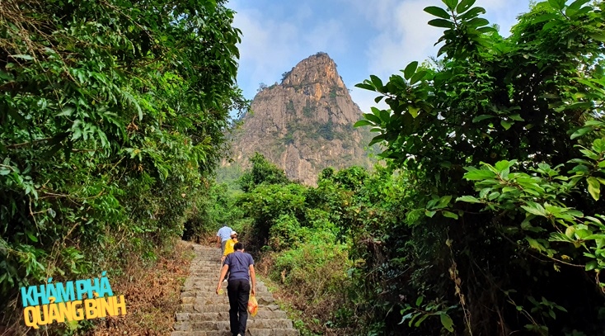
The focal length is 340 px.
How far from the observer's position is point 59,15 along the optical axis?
90.5 inches

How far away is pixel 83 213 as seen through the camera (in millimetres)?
3104

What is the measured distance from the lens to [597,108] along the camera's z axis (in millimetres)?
1761

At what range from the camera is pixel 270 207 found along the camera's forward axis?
470 inches

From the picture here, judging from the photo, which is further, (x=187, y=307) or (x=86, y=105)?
(x=187, y=307)

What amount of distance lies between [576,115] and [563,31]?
486mm

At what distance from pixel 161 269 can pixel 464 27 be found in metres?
8.36

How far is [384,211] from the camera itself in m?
5.03

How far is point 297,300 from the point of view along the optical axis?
679 centimetres

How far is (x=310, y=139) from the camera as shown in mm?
70938

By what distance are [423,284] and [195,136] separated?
672 centimetres

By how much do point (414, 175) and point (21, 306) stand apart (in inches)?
142

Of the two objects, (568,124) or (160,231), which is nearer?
(568,124)

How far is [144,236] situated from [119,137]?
541 centimetres

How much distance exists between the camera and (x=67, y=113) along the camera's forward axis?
61.9 inches

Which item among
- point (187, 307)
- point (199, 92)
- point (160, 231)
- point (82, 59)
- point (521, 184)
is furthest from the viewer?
point (160, 231)

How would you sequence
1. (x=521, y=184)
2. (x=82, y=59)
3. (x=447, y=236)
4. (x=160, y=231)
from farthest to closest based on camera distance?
(x=160, y=231)
(x=447, y=236)
(x=82, y=59)
(x=521, y=184)

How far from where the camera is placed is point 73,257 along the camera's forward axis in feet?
10.1

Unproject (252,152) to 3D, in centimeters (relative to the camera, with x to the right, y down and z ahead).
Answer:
(-1038, -326, 7031)

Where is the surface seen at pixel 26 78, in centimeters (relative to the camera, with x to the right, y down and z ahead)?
(-137, -45, 168)

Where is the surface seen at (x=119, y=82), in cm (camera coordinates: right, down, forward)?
(-117, -55, 216)

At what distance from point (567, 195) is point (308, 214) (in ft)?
33.0

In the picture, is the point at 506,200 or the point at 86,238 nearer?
the point at 506,200
